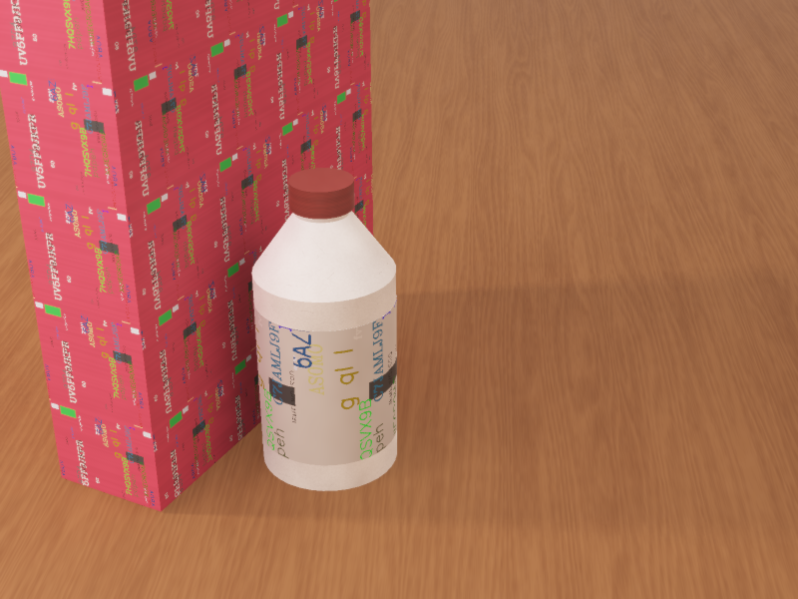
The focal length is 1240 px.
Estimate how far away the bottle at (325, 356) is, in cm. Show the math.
Physical span ≈ 15.6 cm
Edges: (321, 168), (329, 490)
Span in pixels = √((329 - 321)² + (490 - 168)²) = 322 px
Distance = focal length × physical span / span in pixels = 1240 × 15.6 / 322 = 60.1 cm
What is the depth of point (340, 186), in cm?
55.8
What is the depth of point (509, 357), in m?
0.72
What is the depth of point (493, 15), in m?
1.39
